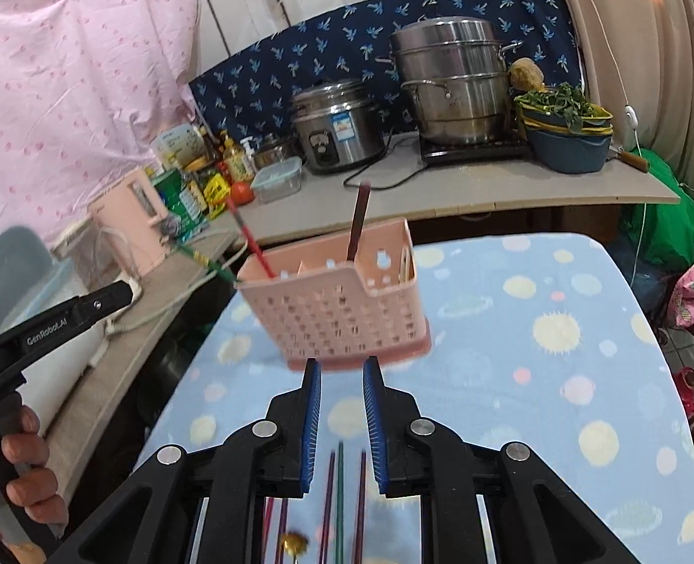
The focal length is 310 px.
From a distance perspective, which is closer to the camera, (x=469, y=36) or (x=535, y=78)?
(x=469, y=36)

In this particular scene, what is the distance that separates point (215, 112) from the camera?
106.9cm

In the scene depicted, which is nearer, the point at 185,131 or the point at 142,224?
the point at 142,224

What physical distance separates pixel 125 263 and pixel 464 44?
0.928 m

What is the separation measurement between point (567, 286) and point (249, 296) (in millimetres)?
405

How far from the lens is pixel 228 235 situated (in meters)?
0.676

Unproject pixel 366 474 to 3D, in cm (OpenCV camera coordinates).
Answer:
(1.9, 18.1, 25.5)

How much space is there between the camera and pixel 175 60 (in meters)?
0.838

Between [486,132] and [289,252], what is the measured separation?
58.8cm

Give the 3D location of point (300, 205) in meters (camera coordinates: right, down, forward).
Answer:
(-0.115, -0.188, 0.752)

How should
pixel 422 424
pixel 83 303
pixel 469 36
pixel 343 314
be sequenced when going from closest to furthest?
1. pixel 422 424
2. pixel 83 303
3. pixel 343 314
4. pixel 469 36

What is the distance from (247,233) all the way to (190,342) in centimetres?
47.4

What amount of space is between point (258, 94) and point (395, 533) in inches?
50.44

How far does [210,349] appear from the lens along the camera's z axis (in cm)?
48.0

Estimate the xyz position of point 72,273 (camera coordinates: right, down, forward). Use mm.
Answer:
(-477, -19, 388)

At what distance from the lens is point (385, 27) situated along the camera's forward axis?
760mm

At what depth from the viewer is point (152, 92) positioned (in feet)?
2.635

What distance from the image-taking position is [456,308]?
389 mm

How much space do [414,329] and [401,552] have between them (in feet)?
0.748

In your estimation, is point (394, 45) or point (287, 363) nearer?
point (287, 363)

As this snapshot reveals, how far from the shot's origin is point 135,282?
0.583 metres

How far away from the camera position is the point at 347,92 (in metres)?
0.740

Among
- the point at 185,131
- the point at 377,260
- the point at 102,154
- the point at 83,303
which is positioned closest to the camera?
the point at 83,303
